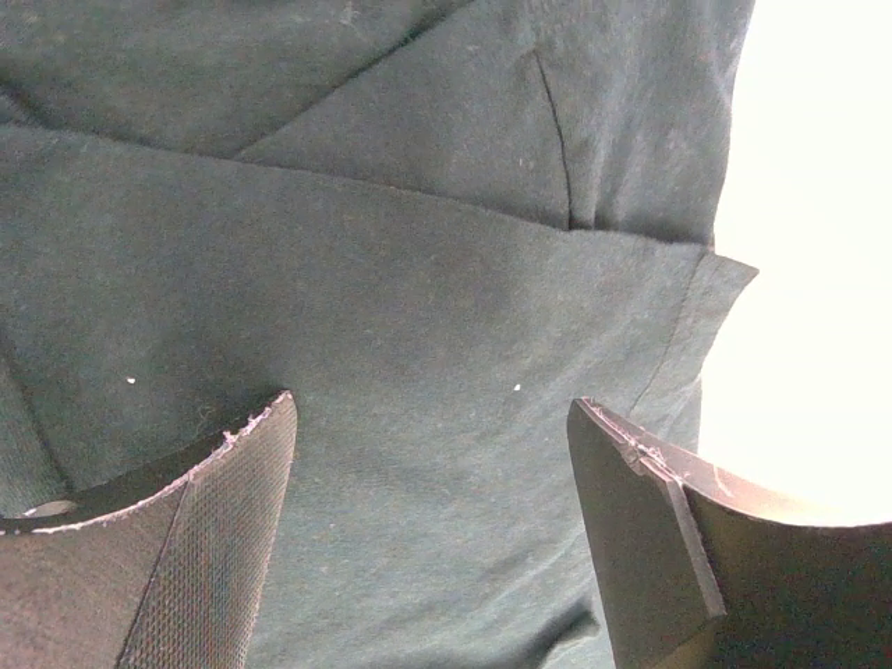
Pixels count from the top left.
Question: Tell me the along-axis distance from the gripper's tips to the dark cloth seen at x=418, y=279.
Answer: 1.1 inches

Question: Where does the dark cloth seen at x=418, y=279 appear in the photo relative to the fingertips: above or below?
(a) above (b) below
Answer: (a)

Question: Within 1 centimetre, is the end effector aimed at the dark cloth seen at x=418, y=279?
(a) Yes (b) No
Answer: (b)

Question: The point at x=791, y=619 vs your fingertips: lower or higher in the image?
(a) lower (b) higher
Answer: (a)

